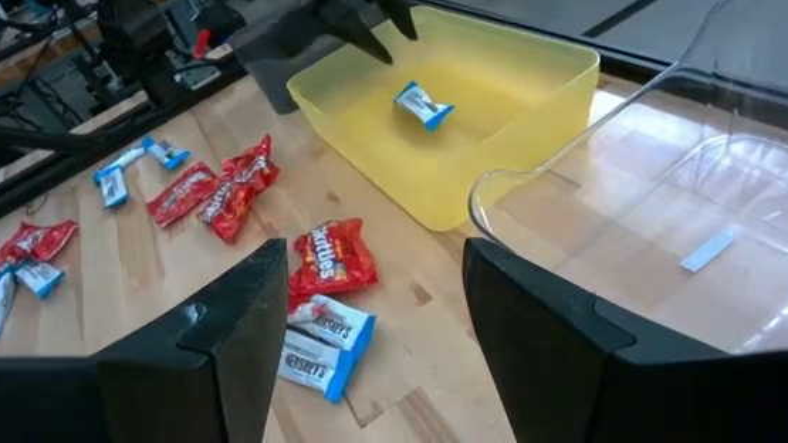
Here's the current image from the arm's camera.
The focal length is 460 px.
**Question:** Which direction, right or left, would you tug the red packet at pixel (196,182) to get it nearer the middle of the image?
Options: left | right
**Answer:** right

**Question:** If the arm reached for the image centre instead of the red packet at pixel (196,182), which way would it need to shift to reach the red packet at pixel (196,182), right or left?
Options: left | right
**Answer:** left

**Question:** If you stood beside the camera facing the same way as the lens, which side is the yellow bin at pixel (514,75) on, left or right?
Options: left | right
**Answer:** right

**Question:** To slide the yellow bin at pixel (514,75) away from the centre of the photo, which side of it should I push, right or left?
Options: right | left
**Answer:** left

